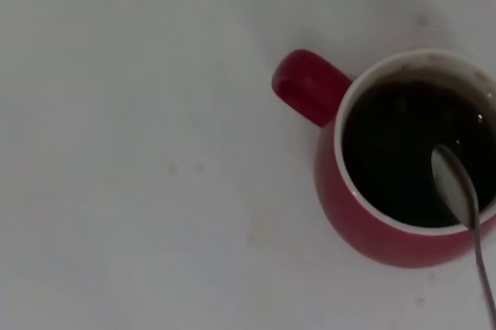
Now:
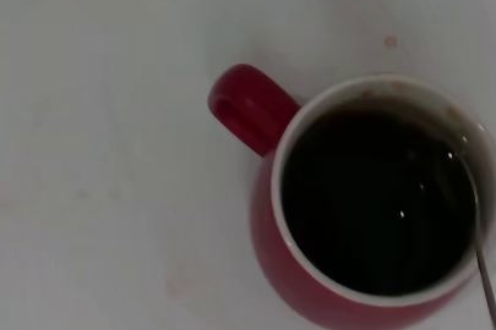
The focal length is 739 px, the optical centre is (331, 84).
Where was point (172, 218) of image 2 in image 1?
[248, 184]
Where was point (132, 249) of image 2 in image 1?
[218, 212]
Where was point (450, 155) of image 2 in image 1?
[479, 116]
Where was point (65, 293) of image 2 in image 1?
[167, 251]
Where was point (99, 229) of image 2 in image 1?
[189, 196]
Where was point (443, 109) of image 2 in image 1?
[471, 74]
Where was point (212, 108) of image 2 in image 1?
[275, 88]
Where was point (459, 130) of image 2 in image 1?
[486, 89]
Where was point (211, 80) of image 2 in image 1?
[271, 66]
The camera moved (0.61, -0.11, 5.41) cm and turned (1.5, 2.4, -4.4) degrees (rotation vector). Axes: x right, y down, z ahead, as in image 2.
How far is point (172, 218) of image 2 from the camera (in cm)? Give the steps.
In image 1: (248, 184)
Lens distortion: small
Without the rotation = (248, 184) rotated by (-1.5, -2.4, 4.4) degrees = (208, 196)
Parallax in x = 208 - 172 = 36 px
Pixels from centre = 208 - 331 = -123 px
Depth = (focal length · move right - pixels from centre · move ahead) / parallax = (739 · 0.61 - (-123) · 5.41) / 36 = (450.79 - (-665.43)) / 36 = 1116.22 / 36 = 31.0 cm
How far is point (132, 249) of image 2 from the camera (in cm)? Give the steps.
In image 1: (218, 212)
Lens distortion: small
Without the rotation = (218, 212) rotated by (-1.5, -2.4, 4.4) degrees = (175, 223)
Parallax in x = 175 - 132 = 43 px
Pixels from centre = 175 - 331 = -156 px
Depth = (focal length · move right - pixels from centre · move ahead) / parallax = (739 · 0.61 - (-156) · 5.41) / 43 = (450.79 - (-843.96)) / 43 = 1294.75 / 43 = 30.1 cm
